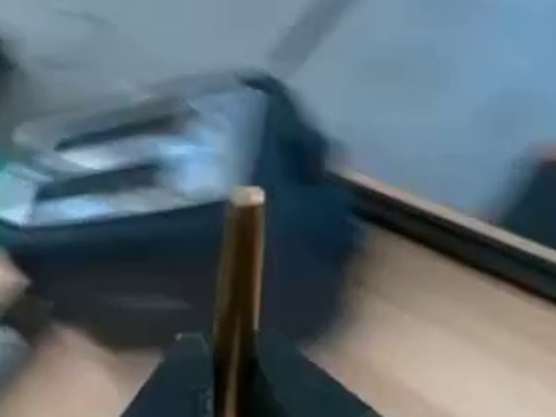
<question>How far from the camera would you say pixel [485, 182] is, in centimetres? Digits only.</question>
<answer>154.3</answer>
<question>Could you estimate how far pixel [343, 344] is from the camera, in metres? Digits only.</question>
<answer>0.505</answer>
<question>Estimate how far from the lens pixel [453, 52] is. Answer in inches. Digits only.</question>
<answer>71.9</answer>
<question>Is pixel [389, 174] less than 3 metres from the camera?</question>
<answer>yes</answer>
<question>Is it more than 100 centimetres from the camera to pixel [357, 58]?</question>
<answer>yes</answer>
